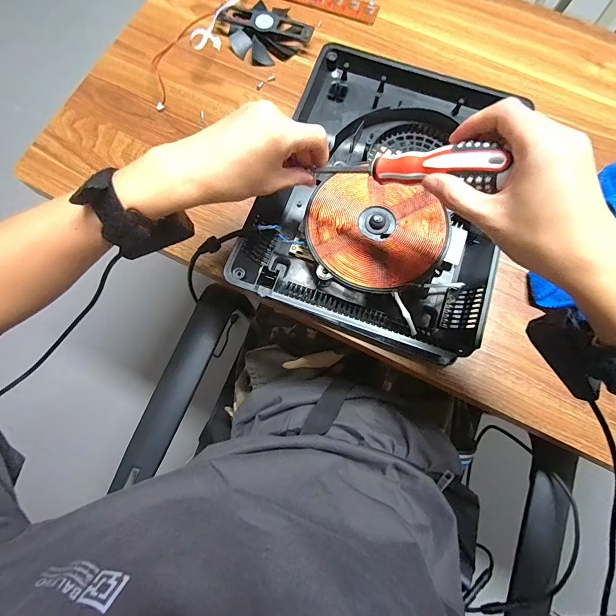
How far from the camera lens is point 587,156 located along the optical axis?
221mm

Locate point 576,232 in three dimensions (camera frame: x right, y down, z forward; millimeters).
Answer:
(168, -47, 222)

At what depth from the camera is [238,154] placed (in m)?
0.282

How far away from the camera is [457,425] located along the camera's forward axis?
546 mm

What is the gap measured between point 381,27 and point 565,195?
476 millimetres

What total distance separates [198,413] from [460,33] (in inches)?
30.08

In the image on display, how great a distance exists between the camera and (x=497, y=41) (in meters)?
0.523

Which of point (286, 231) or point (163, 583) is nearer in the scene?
point (163, 583)

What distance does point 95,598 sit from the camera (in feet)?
0.700

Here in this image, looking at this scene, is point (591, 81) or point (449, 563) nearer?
point (449, 563)

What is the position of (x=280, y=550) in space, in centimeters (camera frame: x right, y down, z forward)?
(-2.2, 19.5, 28.6)

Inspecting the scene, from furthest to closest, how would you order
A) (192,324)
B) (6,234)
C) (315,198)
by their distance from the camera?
(192,324)
(315,198)
(6,234)

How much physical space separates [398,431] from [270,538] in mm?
231

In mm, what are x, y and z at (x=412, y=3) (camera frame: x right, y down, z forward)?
(161, -468, 545)

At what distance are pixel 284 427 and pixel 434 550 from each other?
22.9 centimetres

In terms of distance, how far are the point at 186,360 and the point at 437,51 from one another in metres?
0.577

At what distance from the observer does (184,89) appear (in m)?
0.484

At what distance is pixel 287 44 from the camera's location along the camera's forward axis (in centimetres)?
51.1

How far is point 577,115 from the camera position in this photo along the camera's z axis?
494mm

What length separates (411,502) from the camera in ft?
1.413

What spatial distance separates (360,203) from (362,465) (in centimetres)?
30.4

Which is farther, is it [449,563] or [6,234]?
[449,563]

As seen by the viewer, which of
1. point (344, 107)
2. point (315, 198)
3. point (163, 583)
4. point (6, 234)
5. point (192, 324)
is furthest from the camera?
point (192, 324)
